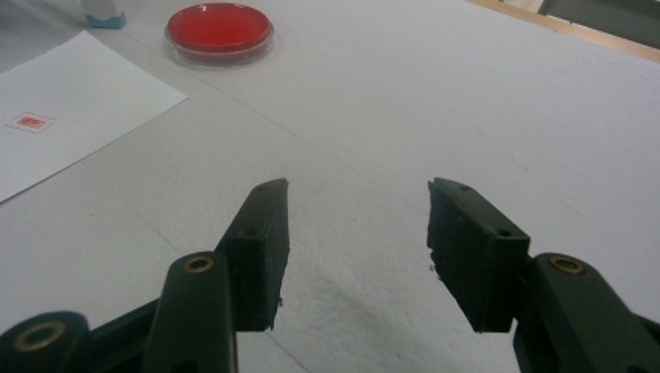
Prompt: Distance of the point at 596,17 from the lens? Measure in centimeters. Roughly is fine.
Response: 126 centimeters.

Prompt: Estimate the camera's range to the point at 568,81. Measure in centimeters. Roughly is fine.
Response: 27 centimeters.

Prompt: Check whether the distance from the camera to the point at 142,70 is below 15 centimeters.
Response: No.

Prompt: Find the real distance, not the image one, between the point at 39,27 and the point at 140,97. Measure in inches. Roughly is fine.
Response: 5 inches.

